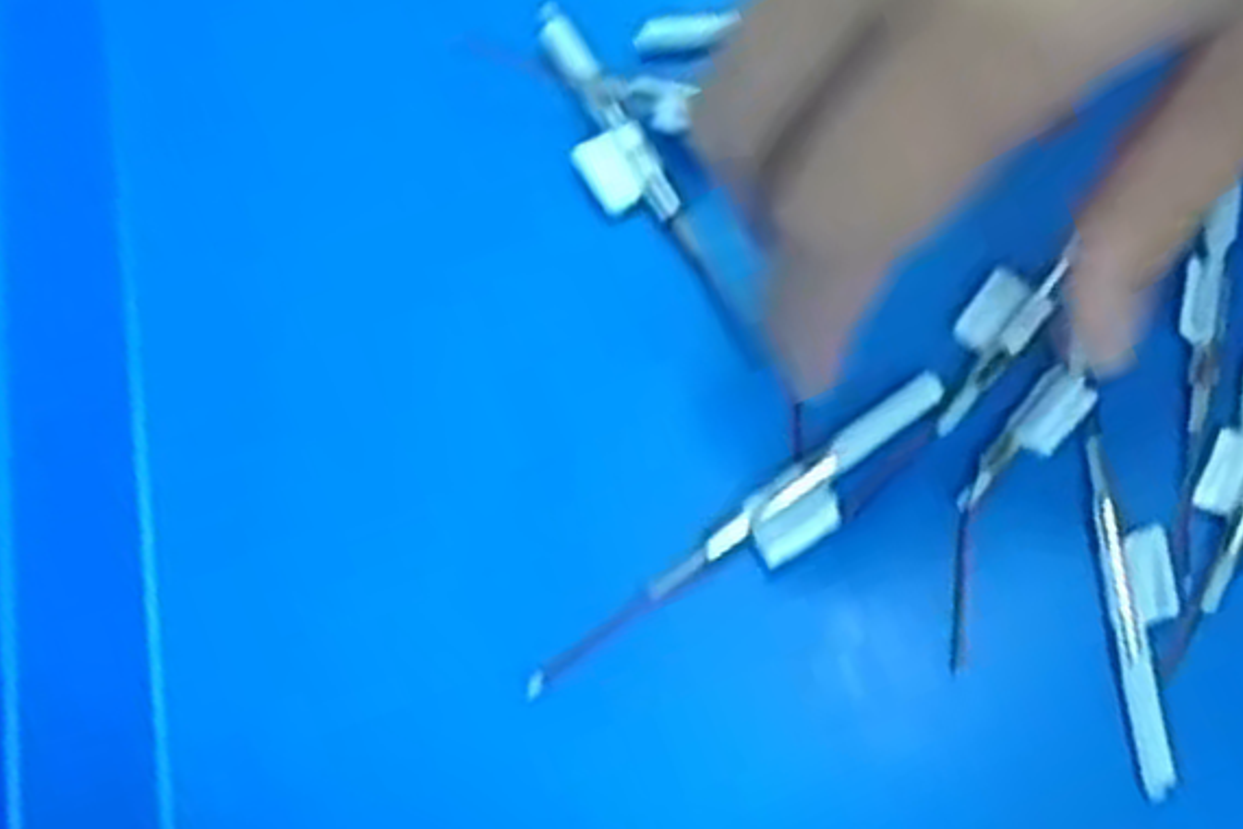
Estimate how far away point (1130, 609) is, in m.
0.276
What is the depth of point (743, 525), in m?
0.282
